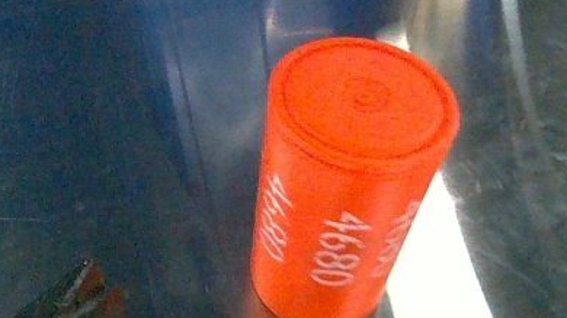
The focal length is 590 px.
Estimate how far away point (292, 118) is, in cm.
14.2
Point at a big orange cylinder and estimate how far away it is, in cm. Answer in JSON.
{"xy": [361, 115], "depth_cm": 14.5}
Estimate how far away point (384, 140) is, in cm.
13.9
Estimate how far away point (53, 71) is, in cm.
27.1
